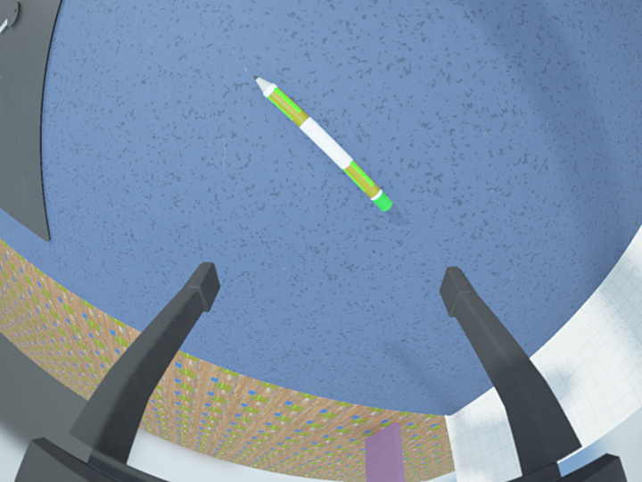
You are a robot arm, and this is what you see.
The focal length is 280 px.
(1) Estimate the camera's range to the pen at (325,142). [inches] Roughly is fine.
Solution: 6 in
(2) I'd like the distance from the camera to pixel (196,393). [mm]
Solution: 1717 mm
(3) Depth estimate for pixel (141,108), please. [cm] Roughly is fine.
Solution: 14 cm
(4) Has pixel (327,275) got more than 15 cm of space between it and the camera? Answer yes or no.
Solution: yes
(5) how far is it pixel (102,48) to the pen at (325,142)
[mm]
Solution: 175 mm
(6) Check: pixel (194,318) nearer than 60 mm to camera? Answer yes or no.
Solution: no
